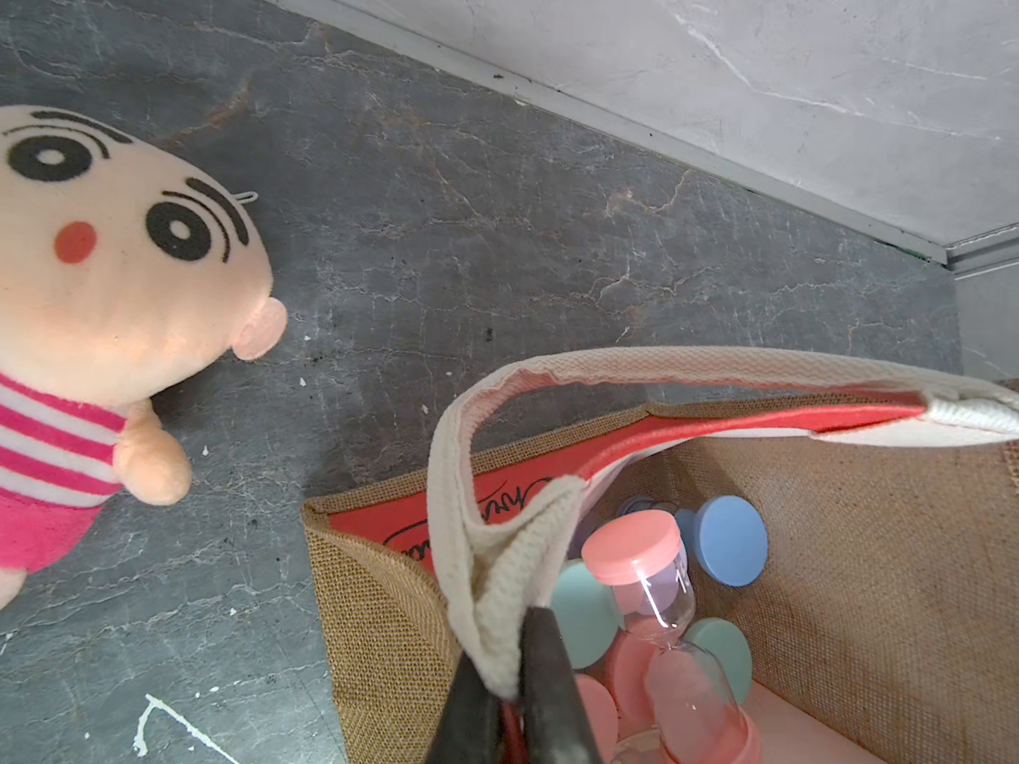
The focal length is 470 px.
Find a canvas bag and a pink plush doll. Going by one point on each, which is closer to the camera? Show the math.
Canvas bag: at (940, 618), depth: about 19.0 cm
Pink plush doll: at (97, 259), depth: about 16.8 cm
Depths: 16.8 < 19.0
Closer: pink plush doll
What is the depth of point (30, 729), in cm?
21.1
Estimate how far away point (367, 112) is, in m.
0.304
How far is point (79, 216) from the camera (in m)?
0.166
